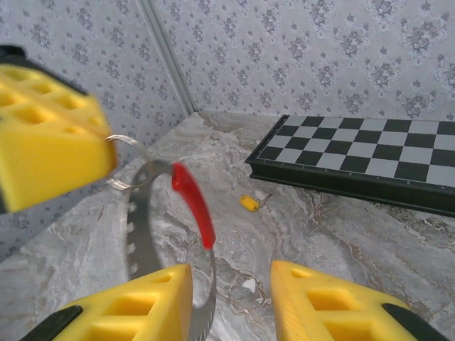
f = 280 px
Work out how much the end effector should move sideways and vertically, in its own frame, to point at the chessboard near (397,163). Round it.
26cm to the right, then 10cm down
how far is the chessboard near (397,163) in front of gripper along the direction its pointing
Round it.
32cm
